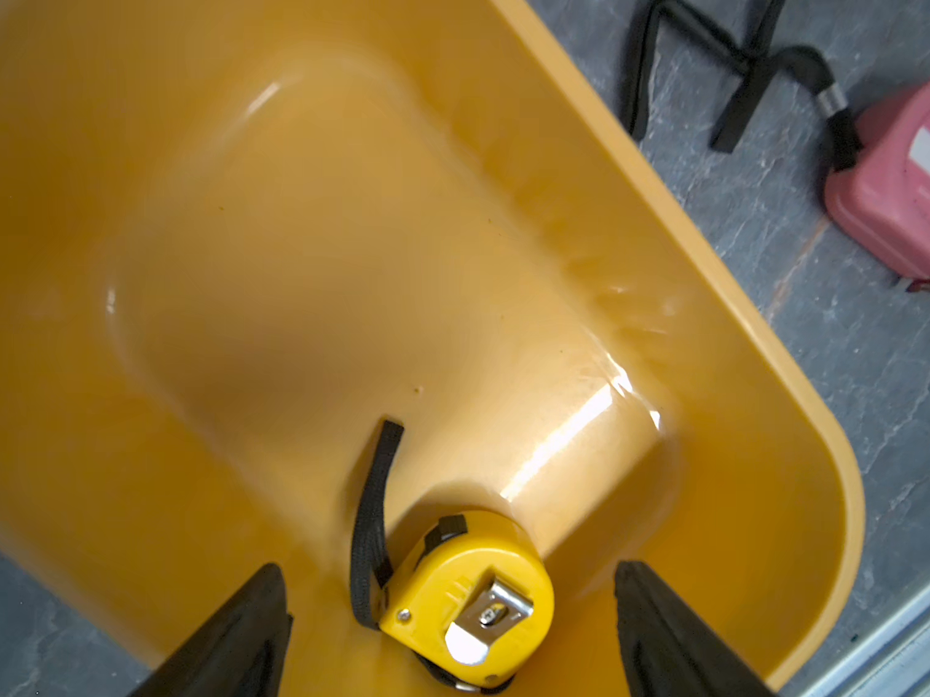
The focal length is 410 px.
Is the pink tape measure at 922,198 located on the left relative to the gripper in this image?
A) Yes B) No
B
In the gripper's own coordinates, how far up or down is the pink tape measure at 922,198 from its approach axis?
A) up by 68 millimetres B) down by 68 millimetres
A
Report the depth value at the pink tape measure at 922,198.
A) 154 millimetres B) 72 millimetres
A
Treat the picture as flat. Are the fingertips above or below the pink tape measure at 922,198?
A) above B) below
B
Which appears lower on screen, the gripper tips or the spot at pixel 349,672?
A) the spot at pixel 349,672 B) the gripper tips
A
